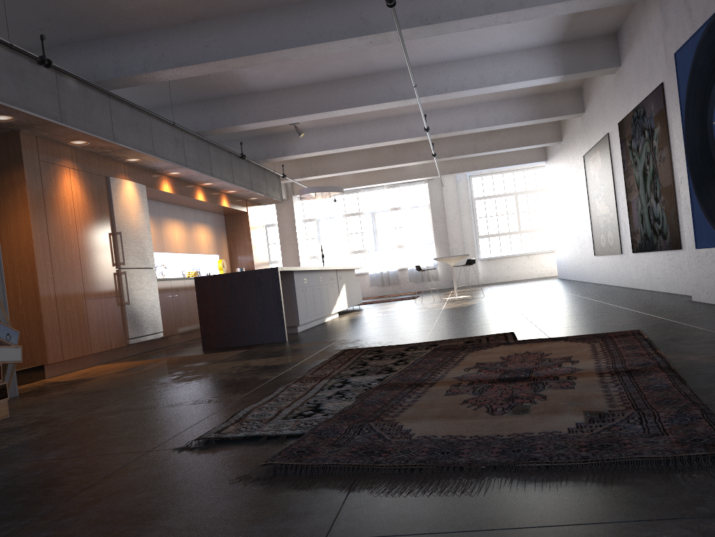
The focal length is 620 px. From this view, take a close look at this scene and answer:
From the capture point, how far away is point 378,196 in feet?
70.7

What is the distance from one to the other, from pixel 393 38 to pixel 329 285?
5125mm

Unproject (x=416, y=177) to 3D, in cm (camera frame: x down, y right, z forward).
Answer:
(-313, 98, 1864)

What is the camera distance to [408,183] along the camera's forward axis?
21.4 metres

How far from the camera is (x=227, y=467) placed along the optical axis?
2.49 meters

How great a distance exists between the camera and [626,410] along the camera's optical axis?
8.36ft

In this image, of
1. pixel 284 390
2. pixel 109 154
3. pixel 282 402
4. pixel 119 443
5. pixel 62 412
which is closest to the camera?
pixel 119 443

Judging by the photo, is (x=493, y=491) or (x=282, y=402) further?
(x=282, y=402)

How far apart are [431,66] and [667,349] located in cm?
717

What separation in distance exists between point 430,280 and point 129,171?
44.3 ft

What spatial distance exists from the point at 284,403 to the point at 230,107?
313 inches

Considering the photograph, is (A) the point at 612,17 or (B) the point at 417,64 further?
(B) the point at 417,64

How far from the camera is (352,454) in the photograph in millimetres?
2355

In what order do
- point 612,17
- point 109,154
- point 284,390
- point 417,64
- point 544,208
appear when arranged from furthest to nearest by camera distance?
point 544,208 > point 417,64 > point 612,17 > point 109,154 > point 284,390

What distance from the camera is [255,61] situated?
24.8 feet

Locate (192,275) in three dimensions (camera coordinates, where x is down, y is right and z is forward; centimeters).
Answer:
(-11, -355, 1146)

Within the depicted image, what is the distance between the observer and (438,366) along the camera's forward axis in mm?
4276

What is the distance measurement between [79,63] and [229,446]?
6.63 meters

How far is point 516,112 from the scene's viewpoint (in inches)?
496

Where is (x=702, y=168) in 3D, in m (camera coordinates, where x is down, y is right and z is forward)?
(-1.15, 3.23, 6.26)

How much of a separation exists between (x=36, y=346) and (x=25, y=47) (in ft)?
12.1

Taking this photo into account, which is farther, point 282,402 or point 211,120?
point 211,120

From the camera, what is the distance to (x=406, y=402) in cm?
322
